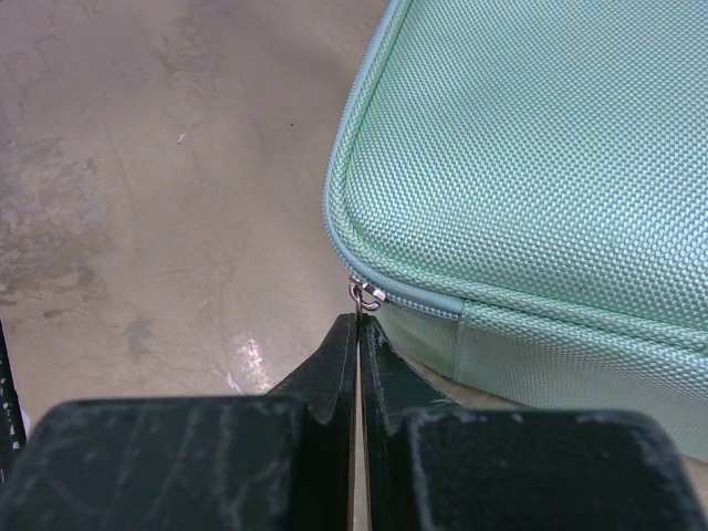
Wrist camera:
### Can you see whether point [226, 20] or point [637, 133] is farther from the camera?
point [226, 20]

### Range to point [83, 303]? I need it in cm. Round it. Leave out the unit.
24

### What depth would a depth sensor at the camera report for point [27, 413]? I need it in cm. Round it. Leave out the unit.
22

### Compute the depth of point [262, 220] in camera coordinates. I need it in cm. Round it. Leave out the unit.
25

